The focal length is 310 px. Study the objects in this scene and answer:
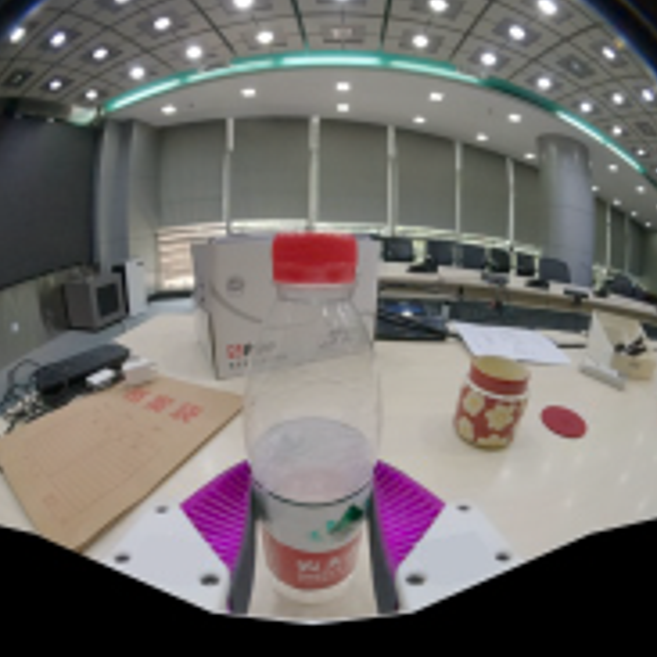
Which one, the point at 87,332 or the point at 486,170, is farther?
the point at 486,170

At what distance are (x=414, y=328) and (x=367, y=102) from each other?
457.6 centimetres

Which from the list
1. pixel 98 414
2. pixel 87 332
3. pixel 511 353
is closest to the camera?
pixel 98 414

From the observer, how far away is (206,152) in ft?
14.693

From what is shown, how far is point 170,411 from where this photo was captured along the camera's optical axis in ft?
1.244

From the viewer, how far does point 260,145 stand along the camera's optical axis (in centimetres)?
460.4

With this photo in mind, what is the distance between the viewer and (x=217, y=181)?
4.674m

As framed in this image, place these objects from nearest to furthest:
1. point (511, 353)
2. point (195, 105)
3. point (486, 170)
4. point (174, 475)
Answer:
point (174, 475) < point (511, 353) < point (195, 105) < point (486, 170)

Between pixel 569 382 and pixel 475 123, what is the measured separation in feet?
17.123

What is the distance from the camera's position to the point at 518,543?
18.2 cm

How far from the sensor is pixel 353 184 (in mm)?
5017

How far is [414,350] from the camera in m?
0.642

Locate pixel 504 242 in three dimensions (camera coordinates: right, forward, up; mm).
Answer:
(3667, 5602, 1810)

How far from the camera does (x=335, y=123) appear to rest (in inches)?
182.57

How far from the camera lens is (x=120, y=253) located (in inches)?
149.07

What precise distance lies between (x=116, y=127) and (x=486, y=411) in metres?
5.257

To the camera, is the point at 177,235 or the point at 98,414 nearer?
the point at 98,414

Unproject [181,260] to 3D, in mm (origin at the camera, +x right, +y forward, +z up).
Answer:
(-2562, 4985, 1218)

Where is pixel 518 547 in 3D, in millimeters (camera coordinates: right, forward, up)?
(169, 178, -186)

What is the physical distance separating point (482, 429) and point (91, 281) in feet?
13.081

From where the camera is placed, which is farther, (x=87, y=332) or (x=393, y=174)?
(x=393, y=174)

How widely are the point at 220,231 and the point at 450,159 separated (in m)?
4.444

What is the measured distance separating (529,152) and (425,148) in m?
2.219
